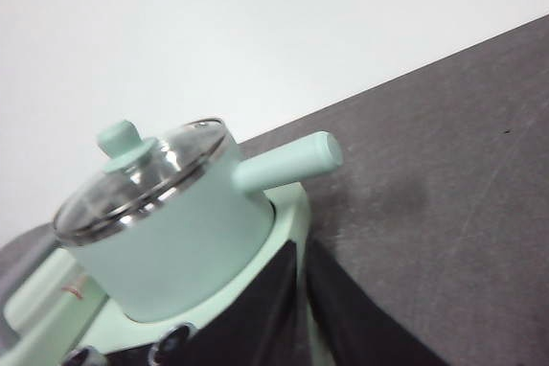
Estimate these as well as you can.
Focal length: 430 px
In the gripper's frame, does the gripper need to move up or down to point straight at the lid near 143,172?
down
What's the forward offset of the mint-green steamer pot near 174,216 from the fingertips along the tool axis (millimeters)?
162 mm
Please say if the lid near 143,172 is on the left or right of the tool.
left
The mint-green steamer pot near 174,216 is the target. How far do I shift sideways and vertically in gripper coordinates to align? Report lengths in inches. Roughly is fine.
left 3 in / down 3 in
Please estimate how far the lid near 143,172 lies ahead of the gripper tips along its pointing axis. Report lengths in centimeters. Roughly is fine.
20 cm
